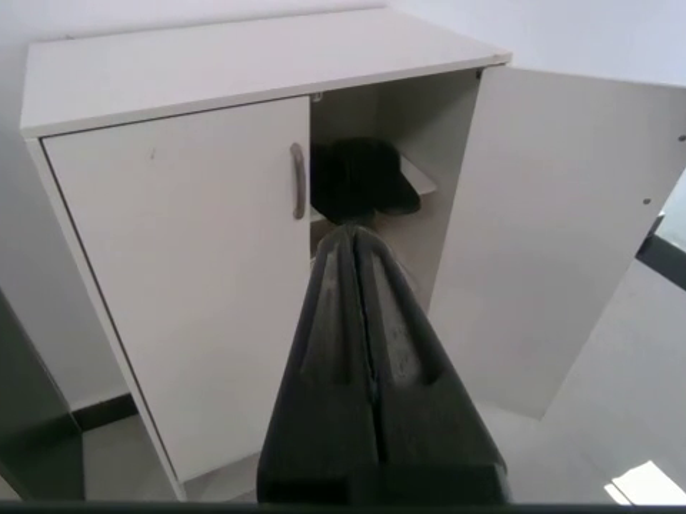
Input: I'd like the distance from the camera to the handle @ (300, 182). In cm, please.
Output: 45.0 cm or so.
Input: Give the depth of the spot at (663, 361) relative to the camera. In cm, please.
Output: 101.9 cm or so.
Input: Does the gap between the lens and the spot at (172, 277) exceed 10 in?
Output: yes
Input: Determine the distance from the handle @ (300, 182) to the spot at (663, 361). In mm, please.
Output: Around 963 mm, point to point.
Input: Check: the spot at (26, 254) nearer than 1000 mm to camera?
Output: yes
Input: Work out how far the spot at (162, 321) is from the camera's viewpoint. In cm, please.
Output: That's 47.5 cm.
